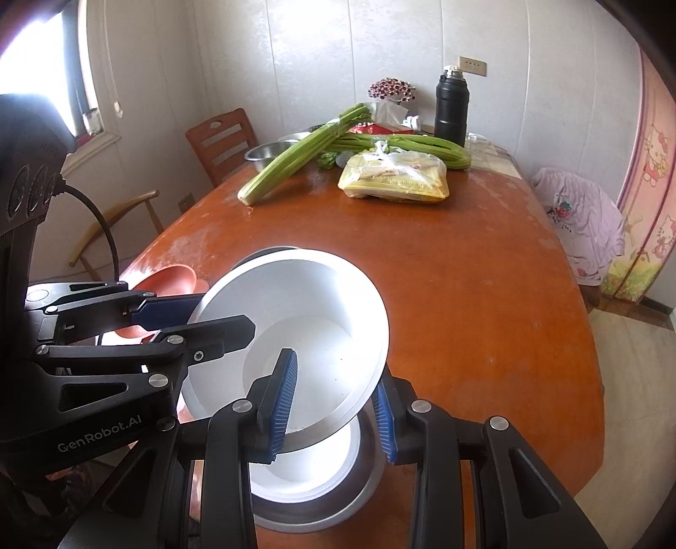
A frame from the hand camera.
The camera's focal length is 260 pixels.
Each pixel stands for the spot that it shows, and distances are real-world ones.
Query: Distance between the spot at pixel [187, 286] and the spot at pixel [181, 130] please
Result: Looks like 122.2 centimetres.
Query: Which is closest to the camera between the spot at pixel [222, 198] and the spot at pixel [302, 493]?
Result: That would be the spot at pixel [302, 493].
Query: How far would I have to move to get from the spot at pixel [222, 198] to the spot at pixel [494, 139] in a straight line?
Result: I'd say 114.0 centimetres.
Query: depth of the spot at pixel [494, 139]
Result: I'd estimate 87.2 centimetres.
